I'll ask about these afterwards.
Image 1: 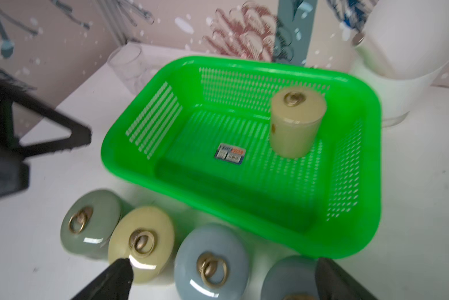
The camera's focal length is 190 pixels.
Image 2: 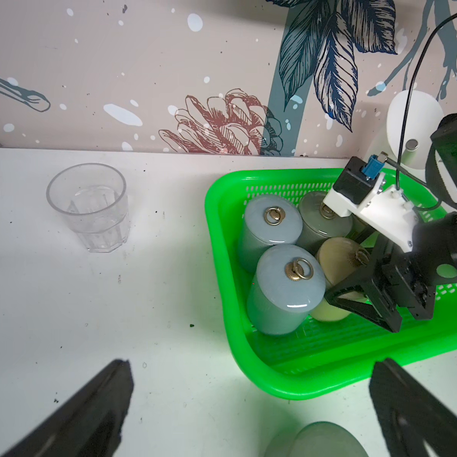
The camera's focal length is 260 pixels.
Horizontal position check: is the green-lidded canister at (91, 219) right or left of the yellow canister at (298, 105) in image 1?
left
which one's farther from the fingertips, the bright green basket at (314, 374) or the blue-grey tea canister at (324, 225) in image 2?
the blue-grey tea canister
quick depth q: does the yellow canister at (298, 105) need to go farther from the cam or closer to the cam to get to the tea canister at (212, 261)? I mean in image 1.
closer
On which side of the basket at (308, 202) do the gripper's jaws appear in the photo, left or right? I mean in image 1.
left
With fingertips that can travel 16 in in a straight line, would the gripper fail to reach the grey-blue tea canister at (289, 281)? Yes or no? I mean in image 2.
no
